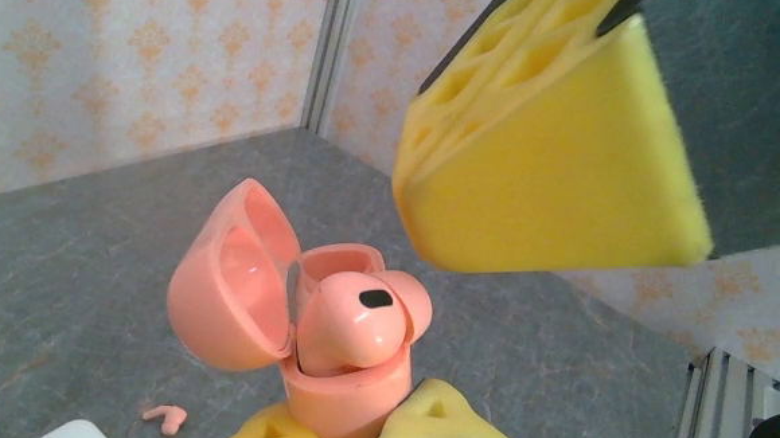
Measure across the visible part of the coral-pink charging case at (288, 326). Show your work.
True size ≈ 4.1 cm
Endpoints: (183, 259), (403, 400)
Apparent size = √((403 - 183)² + (400 - 259)²) = 261 px
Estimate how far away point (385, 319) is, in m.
0.08
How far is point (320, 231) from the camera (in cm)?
69.6
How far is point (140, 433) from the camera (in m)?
0.40
